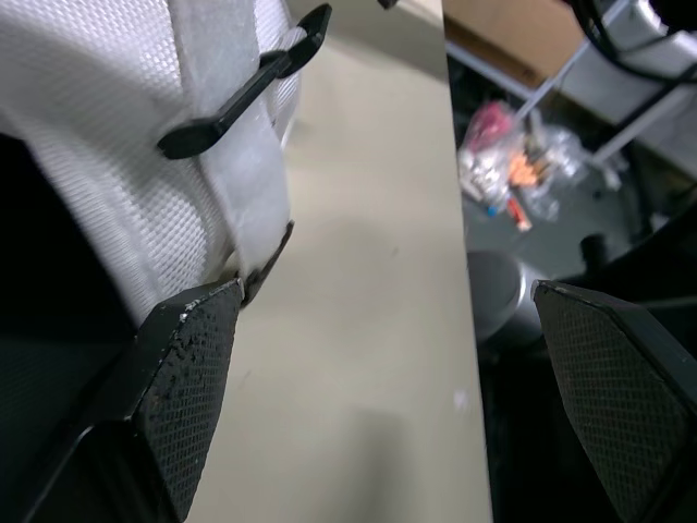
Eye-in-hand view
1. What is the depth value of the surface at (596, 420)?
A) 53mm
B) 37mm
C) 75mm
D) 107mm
C)
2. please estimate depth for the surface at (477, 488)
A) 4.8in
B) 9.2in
A)
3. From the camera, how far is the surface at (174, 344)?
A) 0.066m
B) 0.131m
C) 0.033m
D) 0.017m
A)
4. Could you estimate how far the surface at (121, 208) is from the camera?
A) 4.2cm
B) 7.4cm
B)
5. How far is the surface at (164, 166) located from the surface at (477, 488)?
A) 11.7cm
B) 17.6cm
A)
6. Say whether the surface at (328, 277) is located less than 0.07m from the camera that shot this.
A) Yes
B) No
B)
